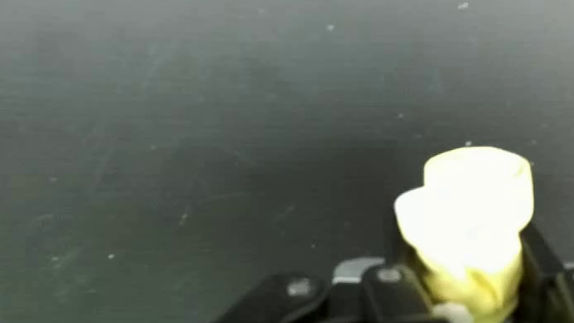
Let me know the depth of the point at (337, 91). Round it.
Around 7 in.

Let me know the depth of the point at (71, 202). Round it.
Around 8 in.

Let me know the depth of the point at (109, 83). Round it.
Around 7 in.

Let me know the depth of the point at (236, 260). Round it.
Around 8 in.

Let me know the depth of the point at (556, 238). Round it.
Around 7 in.

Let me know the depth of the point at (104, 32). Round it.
Around 7 in.

